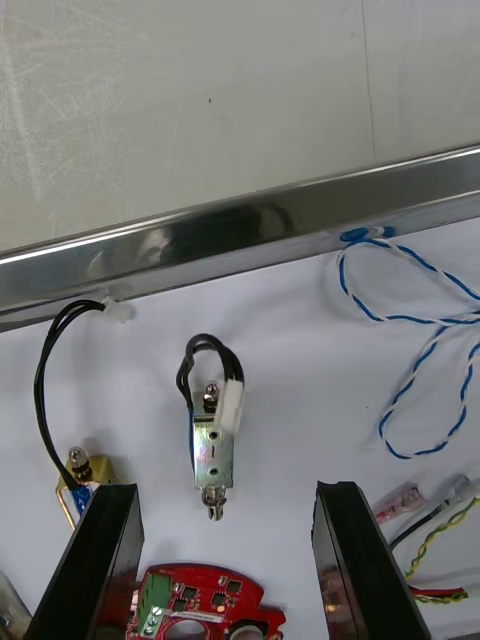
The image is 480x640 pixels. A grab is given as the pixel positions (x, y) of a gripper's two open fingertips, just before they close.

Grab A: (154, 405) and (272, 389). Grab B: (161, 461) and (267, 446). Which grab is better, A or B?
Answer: B

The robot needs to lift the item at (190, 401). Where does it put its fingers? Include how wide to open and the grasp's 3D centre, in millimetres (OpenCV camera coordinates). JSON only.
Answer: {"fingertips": [[158, 432], [272, 423]], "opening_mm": 40, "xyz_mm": [-5, 41, 138]}

